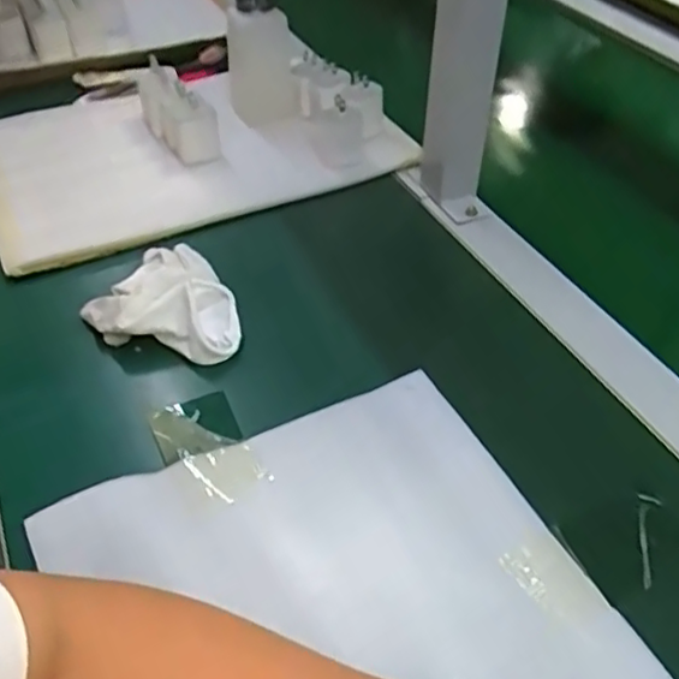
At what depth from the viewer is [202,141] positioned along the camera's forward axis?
708 mm

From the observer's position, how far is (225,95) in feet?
2.641

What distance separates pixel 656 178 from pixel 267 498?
0.943 metres

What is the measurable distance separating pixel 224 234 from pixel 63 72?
356 millimetres

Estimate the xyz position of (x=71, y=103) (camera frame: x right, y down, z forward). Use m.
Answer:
(-0.294, -0.258, 0.816)

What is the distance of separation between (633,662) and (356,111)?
0.530m

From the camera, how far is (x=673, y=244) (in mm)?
1107

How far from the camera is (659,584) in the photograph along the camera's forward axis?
0.719 m

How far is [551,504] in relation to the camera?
0.646 meters

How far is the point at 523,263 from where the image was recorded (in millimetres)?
675

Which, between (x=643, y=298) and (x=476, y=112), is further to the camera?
(x=643, y=298)

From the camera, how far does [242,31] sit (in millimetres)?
749

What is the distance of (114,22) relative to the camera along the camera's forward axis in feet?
3.034

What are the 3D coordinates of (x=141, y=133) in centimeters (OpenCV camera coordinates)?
(-20.2, -20.9, 75.6)

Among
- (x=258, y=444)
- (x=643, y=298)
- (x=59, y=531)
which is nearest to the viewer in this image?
(x=59, y=531)

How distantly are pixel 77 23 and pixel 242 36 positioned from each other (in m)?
0.247

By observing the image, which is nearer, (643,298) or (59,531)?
(59,531)

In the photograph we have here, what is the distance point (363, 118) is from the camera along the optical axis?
72.5 centimetres

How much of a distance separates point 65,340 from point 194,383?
122 millimetres

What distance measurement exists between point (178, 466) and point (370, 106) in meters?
0.438

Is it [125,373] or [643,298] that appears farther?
[643,298]

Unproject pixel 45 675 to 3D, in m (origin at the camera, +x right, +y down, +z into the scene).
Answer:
(-0.124, 0.141, 0.312)

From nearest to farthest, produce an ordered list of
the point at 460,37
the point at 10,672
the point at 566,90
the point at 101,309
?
the point at 10,672 < the point at 101,309 < the point at 460,37 < the point at 566,90
